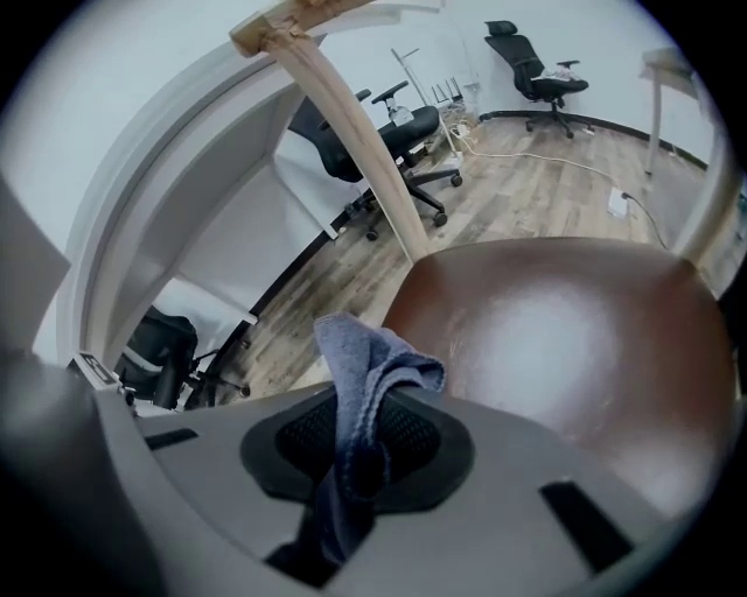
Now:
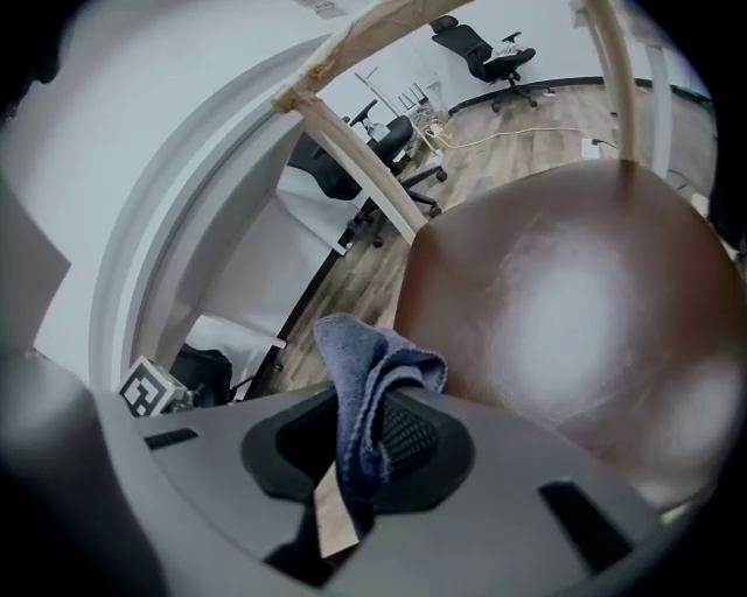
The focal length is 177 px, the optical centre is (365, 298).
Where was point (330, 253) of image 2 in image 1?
[320, 234]
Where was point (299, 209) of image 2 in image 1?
[295, 180]
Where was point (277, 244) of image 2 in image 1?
[264, 214]
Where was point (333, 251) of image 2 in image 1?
[323, 232]
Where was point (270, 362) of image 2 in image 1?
[237, 337]
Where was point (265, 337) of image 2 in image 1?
[236, 311]
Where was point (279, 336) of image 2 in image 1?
[251, 311]
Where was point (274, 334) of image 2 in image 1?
[247, 308]
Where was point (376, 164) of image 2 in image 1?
[383, 157]
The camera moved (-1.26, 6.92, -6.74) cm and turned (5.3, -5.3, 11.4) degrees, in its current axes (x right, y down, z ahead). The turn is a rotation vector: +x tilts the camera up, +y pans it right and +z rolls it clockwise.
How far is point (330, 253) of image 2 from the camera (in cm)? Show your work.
Match in image 1: (320, 234)
Lens distortion: small
Corrected for the turn = (320, 234) rotated by (-5.3, 5.3, -11.4) degrees = (328, 261)
Disparity in y = 261 − 253 = 8 px, too small to triangulate
Depth by eye ≈ 139.4 cm
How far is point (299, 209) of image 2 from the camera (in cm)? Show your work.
Match in image 1: (295, 180)
Lens distortion: too large to triangulate
Depth by eye ≈ 116.2 cm
